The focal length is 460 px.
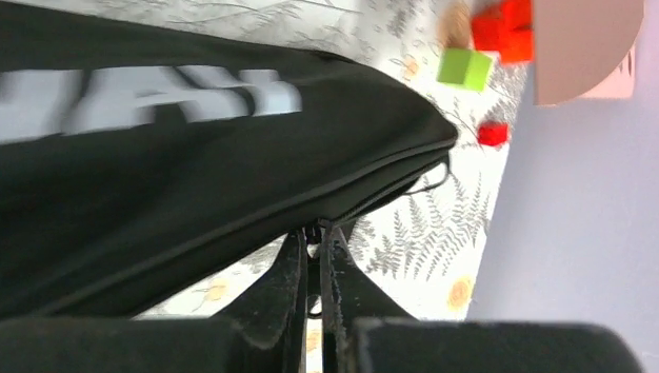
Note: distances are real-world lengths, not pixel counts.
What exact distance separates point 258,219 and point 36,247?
2.83 inches

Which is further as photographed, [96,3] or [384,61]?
[384,61]

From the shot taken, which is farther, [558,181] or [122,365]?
[558,181]

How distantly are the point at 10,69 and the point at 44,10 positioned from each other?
0.108 feet

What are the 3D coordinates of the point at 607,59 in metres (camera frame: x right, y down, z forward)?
(0.099, -0.045, 0.163)

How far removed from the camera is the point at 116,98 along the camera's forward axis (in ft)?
0.548

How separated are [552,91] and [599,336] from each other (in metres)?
0.164

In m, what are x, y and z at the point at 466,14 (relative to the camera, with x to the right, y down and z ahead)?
(0.102, -0.128, 0.339)

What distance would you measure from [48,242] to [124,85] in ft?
0.213

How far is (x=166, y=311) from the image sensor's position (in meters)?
0.250

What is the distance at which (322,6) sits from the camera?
0.852 feet

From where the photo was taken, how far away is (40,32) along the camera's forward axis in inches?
6.80

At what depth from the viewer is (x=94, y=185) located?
5.99 inches

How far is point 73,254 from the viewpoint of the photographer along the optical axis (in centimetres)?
14.6

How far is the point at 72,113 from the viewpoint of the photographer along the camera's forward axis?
158mm

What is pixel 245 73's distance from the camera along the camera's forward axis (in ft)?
0.671

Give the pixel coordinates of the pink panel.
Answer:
(588, 19)

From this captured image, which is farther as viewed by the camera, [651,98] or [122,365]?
[651,98]
